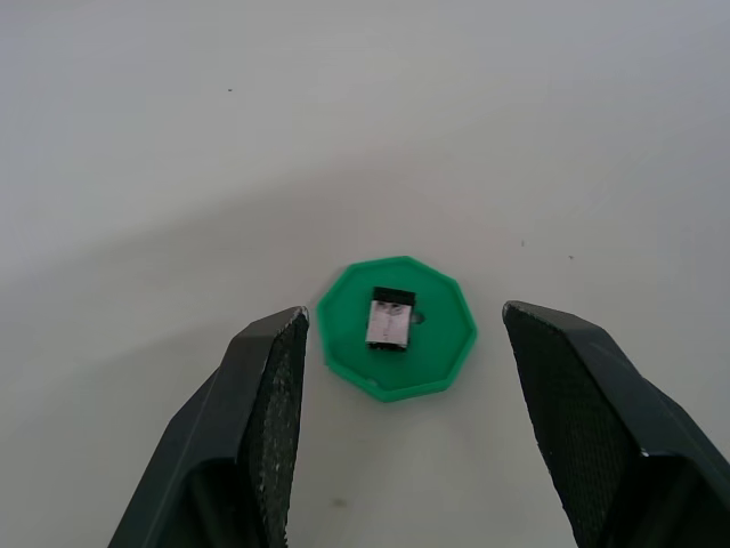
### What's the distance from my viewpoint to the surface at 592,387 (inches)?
2.5 in.

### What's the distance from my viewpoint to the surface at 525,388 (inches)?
3.6 in.

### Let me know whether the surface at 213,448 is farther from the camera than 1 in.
Yes.

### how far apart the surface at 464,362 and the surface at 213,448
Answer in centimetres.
10.0 cm.

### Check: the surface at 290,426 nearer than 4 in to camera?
Yes.

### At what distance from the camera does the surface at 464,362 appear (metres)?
0.142 m.

